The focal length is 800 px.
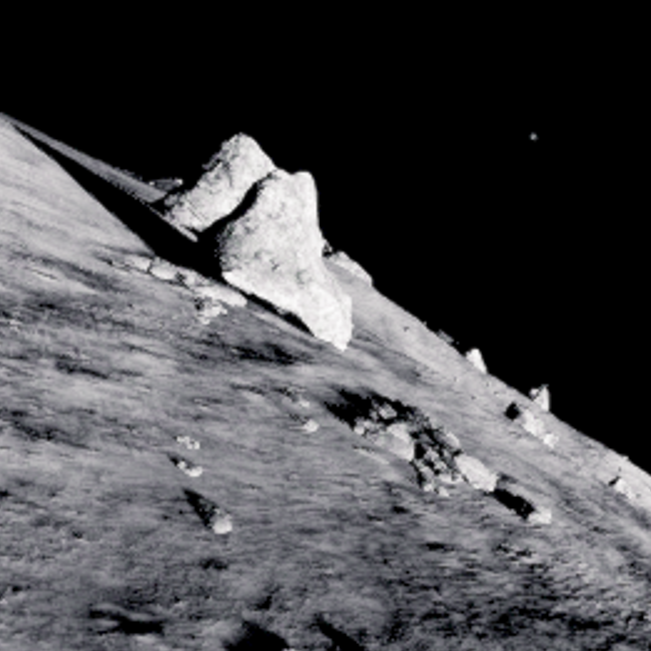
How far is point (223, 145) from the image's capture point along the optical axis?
44.0 m

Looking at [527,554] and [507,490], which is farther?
[507,490]

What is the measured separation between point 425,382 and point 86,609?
2806cm

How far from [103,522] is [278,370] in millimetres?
12631

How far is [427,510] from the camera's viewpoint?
19.4 meters

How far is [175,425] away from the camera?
17559 mm

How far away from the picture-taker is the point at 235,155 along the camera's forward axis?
43604 millimetres

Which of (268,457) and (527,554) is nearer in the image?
(268,457)

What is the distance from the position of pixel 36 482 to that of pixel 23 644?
389 centimetres

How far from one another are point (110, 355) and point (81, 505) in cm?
727

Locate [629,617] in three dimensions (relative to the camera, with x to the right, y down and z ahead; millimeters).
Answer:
(6966, 6575, 18728)

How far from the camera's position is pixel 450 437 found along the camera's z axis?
2461 cm

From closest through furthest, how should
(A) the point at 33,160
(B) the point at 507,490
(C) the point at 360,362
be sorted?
(B) the point at 507,490, (C) the point at 360,362, (A) the point at 33,160

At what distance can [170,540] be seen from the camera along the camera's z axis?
13.0 m

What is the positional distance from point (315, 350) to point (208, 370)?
8499 mm

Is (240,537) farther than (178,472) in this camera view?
No

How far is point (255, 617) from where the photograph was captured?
1186 cm

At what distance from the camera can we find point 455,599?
15.4 m

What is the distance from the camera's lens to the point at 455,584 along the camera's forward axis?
1602 centimetres

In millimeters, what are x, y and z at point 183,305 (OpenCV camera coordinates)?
(-4674, -749, 26594)

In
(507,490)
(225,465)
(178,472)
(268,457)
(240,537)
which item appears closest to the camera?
(240,537)

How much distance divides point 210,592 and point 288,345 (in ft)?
54.3

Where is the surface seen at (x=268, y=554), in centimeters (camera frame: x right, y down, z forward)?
(-94, 379, 1387)
